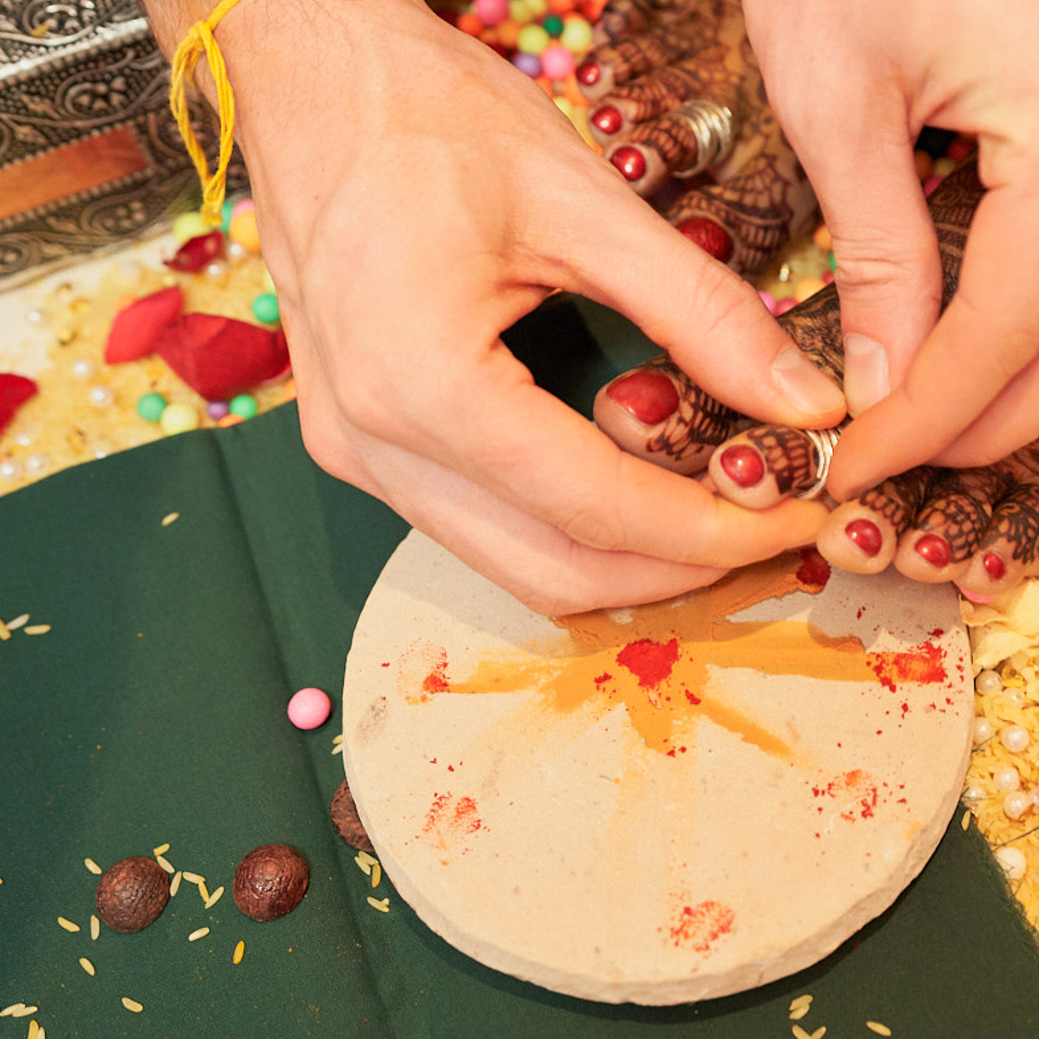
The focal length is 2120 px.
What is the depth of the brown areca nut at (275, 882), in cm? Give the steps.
Edge pixels: (269, 844), (269, 921)
Actual size: about 2.1 cm
Size in pixels = 921 - 844 = 77 px
Distance from the camera = focal length * actual size / size in pixels = 2120 * 2.1 / 77 = 57.8 cm
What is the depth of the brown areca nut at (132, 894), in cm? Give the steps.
Edge pixels: (132, 856), (132, 932)
Actual size: about 2.0 cm
Size in pixels = 932 - 856 = 76 px
Distance from the camera = focal length * actual size / size in pixels = 2120 * 2.0 / 76 = 55.8 cm
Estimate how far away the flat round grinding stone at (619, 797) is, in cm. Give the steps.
Edge pixels: (343, 765), (966, 765)
Actual size: about 16.5 cm
Size in pixels = 966 - 343 = 623 px
Distance from the camera = focal length * actual size / size in pixels = 2120 * 16.5 / 623 = 56.1 cm
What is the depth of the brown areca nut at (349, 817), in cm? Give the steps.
Edge pixels: (342, 783), (370, 853)
Actual size: about 2.1 cm
Size in pixels = sqrt((370 - 342)^2 + (853 - 783)^2) = 75 px
Distance from the camera = focal length * actual size / size in pixels = 2120 * 2.1 / 75 = 59.4 cm
